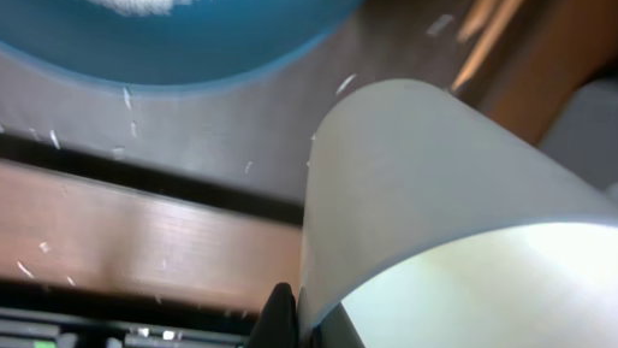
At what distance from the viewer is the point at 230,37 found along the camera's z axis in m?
0.182

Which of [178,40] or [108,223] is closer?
[178,40]

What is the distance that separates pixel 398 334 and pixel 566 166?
18.5cm

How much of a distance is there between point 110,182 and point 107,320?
0.389 ft

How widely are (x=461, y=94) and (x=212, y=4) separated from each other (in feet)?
0.496

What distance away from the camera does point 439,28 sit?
0.701ft

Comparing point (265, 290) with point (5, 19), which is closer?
point (5, 19)

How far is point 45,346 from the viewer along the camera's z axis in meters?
0.287

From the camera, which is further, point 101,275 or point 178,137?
point 101,275

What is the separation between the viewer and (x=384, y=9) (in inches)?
8.04

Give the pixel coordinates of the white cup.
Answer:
[456,198]

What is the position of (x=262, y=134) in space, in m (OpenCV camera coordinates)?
(-0.028, -0.024, 0.234)

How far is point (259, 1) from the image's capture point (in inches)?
7.23

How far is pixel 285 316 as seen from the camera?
0.074m

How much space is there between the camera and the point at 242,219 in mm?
269

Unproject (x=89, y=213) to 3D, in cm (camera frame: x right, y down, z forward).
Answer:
(-14.4, 2.6, 24.9)

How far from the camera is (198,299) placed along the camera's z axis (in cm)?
30.8

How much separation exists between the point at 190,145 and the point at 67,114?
68 millimetres
